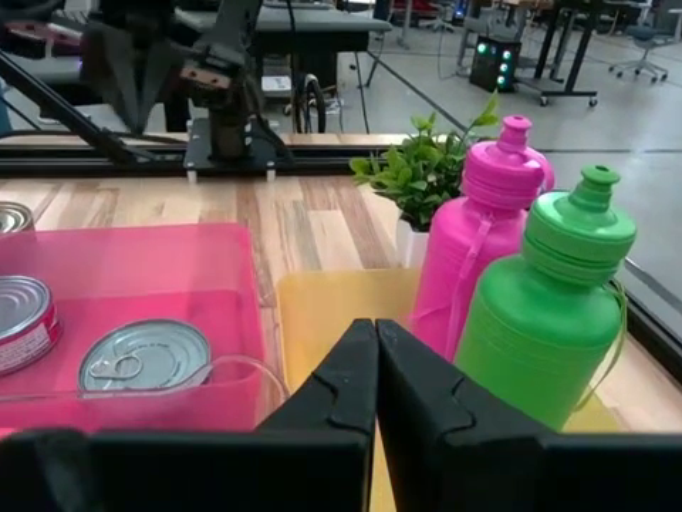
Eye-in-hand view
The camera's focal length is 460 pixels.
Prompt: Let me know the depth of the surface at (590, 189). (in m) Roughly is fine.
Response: approximately 0.21 meters

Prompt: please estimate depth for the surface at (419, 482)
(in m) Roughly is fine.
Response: approximately 0.07 meters

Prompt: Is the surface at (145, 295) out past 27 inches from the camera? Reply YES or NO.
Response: NO

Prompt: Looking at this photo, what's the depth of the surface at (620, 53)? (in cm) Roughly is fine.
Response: approximately 581 centimeters

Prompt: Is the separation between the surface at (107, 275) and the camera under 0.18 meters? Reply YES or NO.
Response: NO

